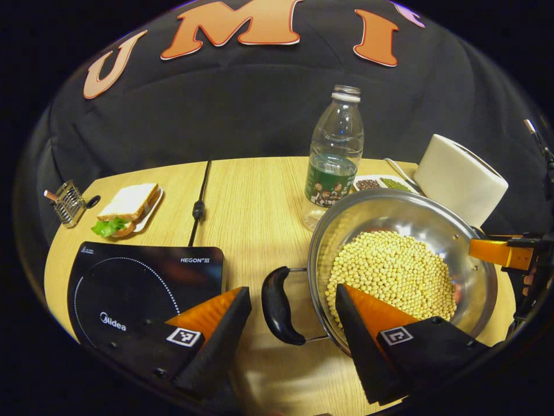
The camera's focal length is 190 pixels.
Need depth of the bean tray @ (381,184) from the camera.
~36.1 centimeters

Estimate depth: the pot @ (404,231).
~23.8 centimeters

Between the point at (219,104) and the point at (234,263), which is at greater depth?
the point at (219,104)

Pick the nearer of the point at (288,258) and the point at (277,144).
the point at (288,258)

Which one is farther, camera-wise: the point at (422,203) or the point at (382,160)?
the point at (382,160)

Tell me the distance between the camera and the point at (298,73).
~31.3 centimeters

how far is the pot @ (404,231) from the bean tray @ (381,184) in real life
~16.3 centimeters

